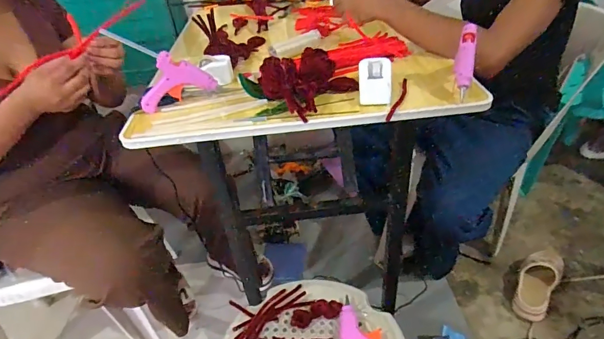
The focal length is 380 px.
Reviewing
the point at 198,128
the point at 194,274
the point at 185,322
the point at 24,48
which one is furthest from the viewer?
the point at 194,274

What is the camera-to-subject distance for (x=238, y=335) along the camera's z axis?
0.64 metres

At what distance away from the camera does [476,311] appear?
1.12 metres

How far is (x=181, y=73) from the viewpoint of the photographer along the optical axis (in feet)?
2.05

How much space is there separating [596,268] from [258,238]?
108.9 centimetres

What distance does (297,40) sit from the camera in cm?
81.6

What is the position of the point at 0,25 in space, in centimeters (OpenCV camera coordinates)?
(-58.4, -28.0, 73.4)

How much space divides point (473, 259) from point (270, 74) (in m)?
0.98

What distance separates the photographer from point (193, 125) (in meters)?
0.60

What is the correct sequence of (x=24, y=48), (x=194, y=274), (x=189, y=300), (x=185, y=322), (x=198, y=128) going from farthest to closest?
(x=194, y=274) > (x=189, y=300) > (x=185, y=322) > (x=24, y=48) > (x=198, y=128)

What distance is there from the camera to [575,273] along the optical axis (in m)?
1.22

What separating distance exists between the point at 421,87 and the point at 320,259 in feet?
2.43

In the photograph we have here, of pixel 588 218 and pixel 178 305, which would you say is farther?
pixel 588 218

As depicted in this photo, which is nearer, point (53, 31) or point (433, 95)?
point (433, 95)

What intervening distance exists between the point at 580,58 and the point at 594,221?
27.69 inches

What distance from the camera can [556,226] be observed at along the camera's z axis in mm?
1340

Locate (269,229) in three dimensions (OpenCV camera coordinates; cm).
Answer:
(-11.1, 20.4, 127.7)

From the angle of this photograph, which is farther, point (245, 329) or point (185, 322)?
point (185, 322)

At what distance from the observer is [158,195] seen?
3.127ft

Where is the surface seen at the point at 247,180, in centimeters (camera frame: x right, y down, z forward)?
(-14.3, 3.0, 99.5)

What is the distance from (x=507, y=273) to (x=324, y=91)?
2.983 ft

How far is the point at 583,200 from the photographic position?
1.44 metres

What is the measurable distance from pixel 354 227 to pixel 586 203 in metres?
0.90
